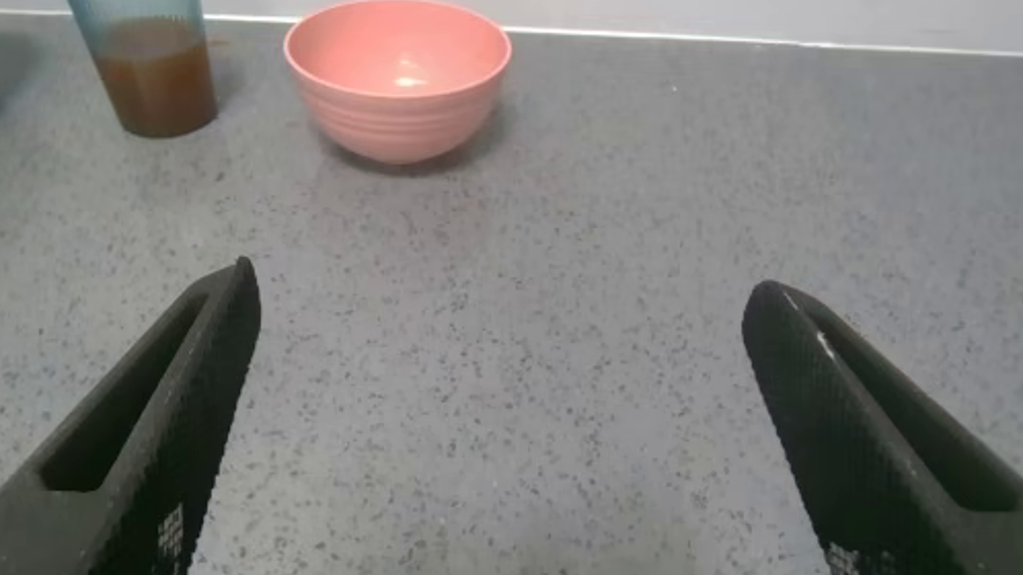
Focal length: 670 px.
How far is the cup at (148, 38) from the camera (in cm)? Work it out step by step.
True span ~ 7.4 cm
Edge pixels: (88, 48), (203, 30)
Span in the image = sqrt((203 - 88)**2 + (48 - 30)**2) = 116 px
Distance from the camera = focal length * true span / span in the image = 670 * 7.4 / 116 = 42.7 cm
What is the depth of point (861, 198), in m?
0.454
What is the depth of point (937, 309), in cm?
38.0
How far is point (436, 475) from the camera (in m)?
0.296
